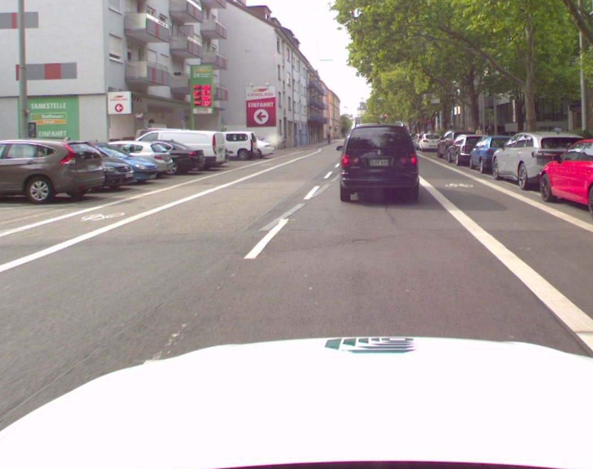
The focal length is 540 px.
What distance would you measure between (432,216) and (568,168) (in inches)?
118

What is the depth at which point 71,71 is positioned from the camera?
30153mm

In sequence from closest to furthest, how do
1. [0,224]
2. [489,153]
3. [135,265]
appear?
[135,265] → [0,224] → [489,153]

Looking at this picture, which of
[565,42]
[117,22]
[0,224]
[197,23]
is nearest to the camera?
[0,224]

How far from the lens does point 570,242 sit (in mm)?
7127

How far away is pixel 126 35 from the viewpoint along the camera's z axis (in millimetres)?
32216

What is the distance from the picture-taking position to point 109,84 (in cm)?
3064

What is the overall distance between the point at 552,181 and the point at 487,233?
4152 millimetres

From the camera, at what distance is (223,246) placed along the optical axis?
758 cm

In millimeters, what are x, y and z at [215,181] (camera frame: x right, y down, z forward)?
(-2725, -1902, 19494)

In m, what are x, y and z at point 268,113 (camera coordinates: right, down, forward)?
(-2.66, -12.10, 54.58)

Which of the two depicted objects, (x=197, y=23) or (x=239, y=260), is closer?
(x=239, y=260)

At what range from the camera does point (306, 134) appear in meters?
78.1

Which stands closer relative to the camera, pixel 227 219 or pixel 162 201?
pixel 227 219

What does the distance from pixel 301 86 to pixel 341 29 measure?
44997mm

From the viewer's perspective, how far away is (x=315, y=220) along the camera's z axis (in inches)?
371

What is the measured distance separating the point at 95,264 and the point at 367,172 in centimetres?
570

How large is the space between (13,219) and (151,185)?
690cm

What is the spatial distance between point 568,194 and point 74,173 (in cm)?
1183

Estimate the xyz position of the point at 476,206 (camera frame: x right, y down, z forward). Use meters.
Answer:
(3.70, -0.56, 10.80)

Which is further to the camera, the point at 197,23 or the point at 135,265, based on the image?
the point at 197,23

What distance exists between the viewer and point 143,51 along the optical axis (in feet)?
114

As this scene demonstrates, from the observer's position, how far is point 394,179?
35.5 ft
